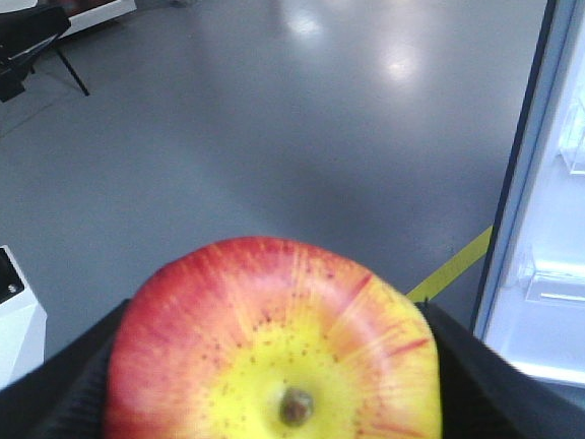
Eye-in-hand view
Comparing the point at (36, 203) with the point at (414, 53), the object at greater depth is the point at (414, 53).
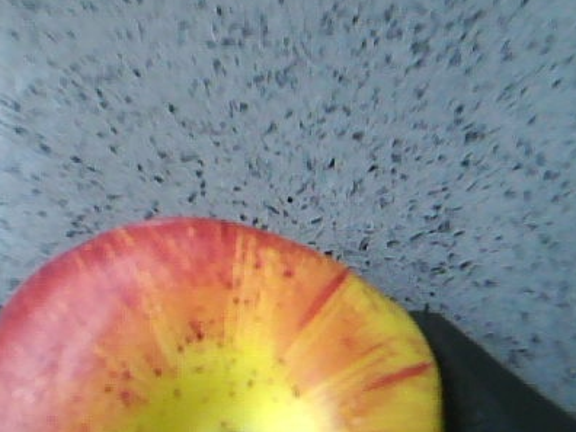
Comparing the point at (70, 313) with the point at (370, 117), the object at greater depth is the point at (370, 117).
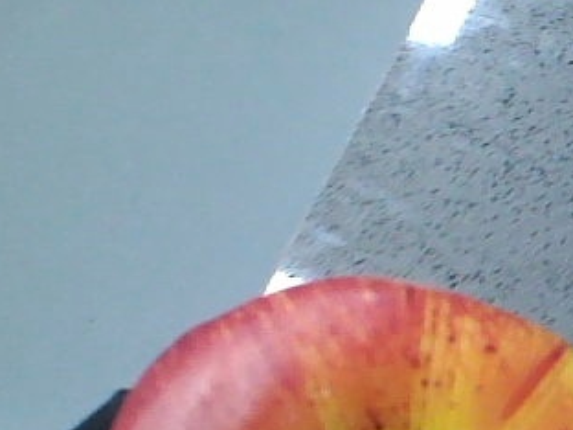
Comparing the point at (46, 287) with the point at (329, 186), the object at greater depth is the point at (46, 287).
